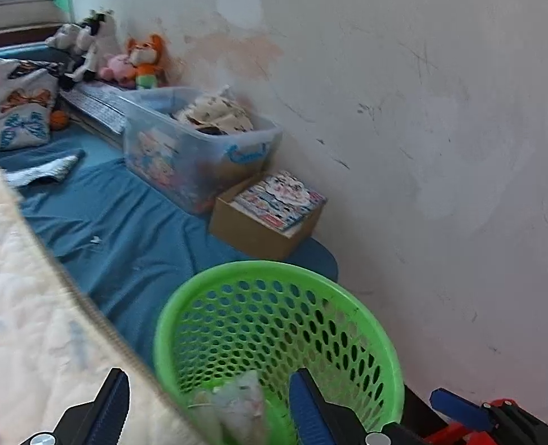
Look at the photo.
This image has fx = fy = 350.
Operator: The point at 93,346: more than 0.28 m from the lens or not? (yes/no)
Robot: no
